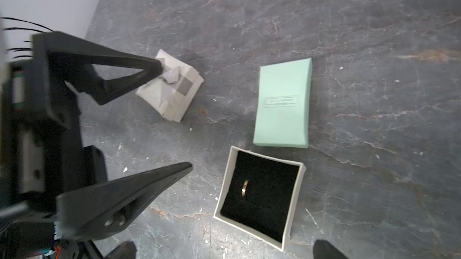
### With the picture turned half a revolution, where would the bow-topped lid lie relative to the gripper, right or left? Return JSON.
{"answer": "right"}

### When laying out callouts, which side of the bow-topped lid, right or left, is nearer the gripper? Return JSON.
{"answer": "right"}

